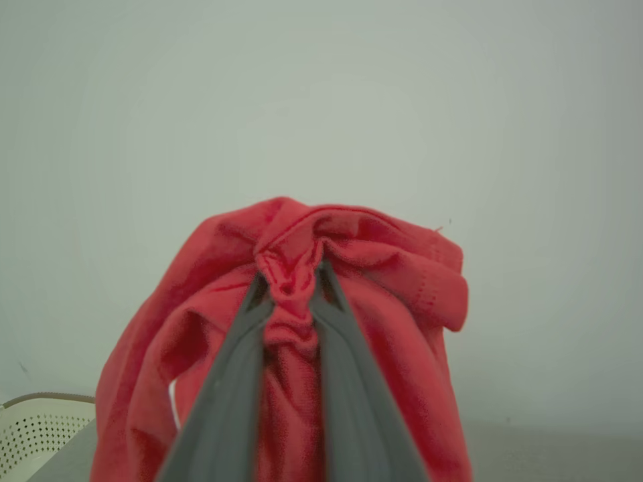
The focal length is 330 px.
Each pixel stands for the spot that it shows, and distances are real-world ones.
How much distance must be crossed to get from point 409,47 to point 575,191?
0.30 meters

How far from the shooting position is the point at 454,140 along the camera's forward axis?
0.47m

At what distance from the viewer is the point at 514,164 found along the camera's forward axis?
0.47 m

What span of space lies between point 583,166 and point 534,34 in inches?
7.40

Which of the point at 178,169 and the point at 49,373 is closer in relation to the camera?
the point at 178,169

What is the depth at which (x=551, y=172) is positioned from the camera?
469 mm

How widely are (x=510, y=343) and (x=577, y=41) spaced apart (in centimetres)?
42.3

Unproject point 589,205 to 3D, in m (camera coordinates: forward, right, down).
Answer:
(0.471, 0.364, -0.049)

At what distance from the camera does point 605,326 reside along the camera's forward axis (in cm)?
49.4

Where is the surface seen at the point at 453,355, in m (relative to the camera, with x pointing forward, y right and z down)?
(0.520, 0.198, 0.174)

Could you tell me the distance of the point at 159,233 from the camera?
1.711 feet

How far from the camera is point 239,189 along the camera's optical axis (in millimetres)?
502

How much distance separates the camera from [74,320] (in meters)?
0.56

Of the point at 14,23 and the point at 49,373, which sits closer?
the point at 14,23

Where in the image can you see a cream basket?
(14,428)

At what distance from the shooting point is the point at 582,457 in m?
0.51

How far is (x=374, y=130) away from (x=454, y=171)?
12.6 cm
